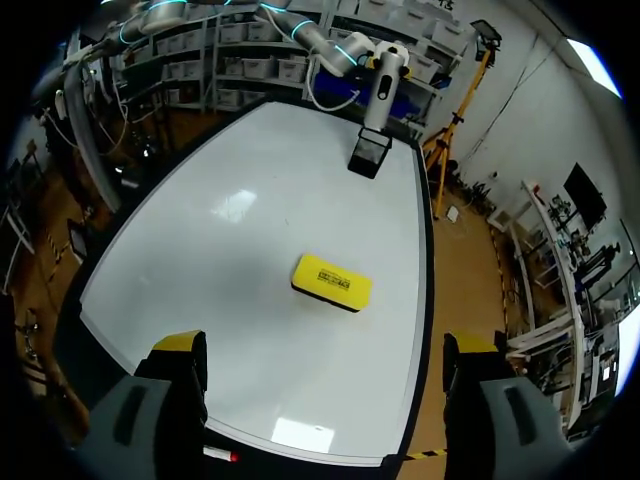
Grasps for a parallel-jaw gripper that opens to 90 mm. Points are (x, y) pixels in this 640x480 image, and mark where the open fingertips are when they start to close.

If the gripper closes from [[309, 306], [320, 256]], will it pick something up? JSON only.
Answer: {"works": true}

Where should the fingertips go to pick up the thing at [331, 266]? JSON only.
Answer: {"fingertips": [[322, 313], [334, 261]]}

